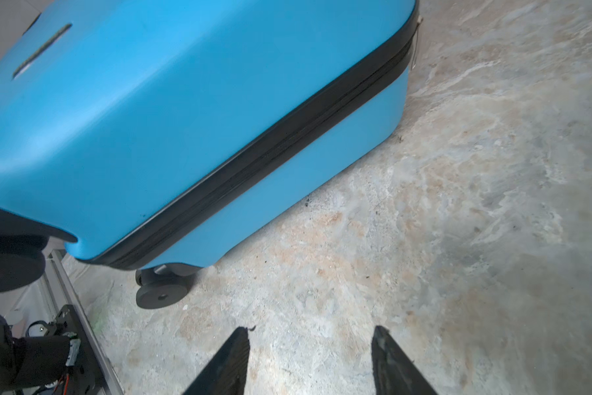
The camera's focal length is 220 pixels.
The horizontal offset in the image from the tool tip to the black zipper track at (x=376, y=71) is 57 millimetres to the right.
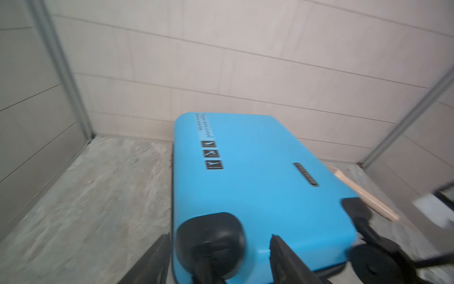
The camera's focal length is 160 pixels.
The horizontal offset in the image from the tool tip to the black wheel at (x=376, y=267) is 197 millimetres to the right.
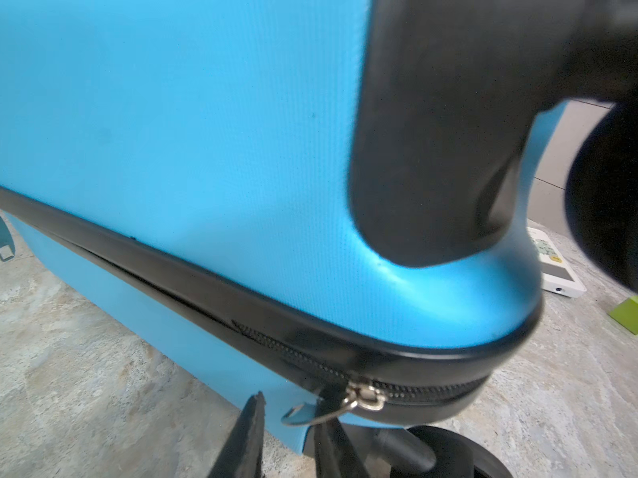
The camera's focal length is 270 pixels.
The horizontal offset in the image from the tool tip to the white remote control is 352 millimetres to the right.
